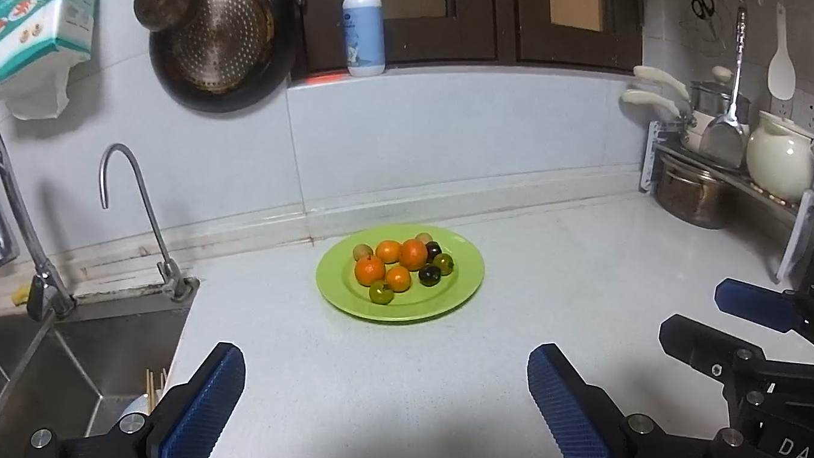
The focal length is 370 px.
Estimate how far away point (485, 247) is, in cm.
54.5
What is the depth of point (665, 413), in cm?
25.1
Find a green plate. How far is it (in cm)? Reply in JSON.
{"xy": [463, 284], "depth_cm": 44.2}
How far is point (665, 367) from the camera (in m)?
0.298
